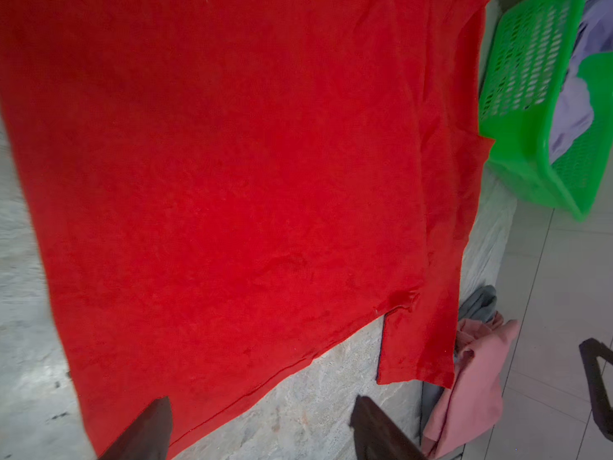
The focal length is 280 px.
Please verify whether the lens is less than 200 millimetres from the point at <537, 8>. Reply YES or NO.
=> NO.
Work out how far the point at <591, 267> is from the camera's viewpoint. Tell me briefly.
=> Depth: 620 millimetres.
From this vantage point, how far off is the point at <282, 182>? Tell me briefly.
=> About 253 millimetres.
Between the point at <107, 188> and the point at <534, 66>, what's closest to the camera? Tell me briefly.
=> The point at <107, 188>, it seems.
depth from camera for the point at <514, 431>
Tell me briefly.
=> Close to 630 millimetres.
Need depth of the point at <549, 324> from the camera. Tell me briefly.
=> About 634 millimetres.
